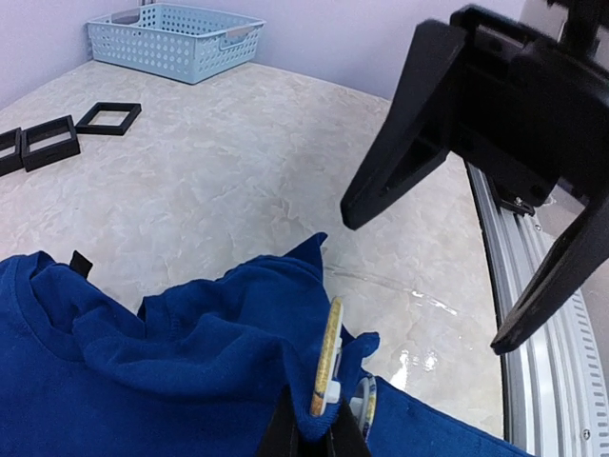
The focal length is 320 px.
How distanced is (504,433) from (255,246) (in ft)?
0.819

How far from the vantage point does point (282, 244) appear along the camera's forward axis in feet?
0.906

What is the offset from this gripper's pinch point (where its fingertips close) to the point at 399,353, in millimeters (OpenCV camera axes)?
(69, 39, 129)

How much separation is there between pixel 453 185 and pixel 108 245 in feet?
1.297

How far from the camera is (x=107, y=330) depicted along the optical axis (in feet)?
0.555

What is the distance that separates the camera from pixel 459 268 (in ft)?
0.967

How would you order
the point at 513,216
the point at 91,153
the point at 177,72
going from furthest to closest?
the point at 177,72
the point at 513,216
the point at 91,153

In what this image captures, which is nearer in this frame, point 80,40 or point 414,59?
point 414,59

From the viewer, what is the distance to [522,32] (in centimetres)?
8.1

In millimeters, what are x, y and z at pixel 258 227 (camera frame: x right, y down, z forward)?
(-38, 1, 284)

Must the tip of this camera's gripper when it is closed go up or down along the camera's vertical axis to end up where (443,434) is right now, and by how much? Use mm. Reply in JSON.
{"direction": "down", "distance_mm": 85}

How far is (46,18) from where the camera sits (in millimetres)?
362

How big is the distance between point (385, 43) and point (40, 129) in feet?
1.917

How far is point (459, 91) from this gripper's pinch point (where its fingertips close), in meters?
0.116

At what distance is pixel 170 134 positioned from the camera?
361mm

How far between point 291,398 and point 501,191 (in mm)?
422

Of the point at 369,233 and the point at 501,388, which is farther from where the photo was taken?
the point at 369,233

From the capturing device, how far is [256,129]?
1.315 ft

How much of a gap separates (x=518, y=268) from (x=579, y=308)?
0.100 metres

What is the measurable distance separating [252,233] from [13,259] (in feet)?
0.652

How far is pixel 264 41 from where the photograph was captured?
2.014 ft

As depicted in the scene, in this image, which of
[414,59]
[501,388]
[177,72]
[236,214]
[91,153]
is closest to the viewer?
[414,59]

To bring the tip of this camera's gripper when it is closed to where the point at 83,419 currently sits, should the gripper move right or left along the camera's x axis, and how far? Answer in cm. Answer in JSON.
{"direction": "left", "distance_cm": 12.7}

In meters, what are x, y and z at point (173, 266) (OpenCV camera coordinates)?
(-0.098, 0.030, 0.238)

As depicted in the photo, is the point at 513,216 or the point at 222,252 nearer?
the point at 222,252

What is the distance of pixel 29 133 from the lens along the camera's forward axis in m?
0.293

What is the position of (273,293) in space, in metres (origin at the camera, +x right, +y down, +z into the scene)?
(-0.018, 0.042, 0.205)
